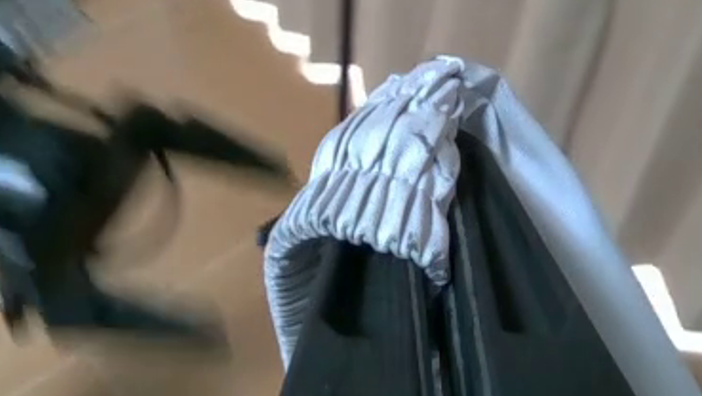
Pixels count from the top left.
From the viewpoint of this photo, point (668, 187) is 91.5 centimetres away.
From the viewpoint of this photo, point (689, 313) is 100.0 centimetres away.
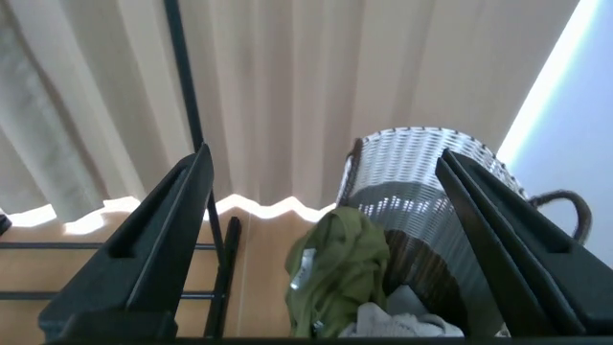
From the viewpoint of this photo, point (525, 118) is 93.9 centimetres away.
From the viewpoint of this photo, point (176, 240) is 13.8 centimetres away.
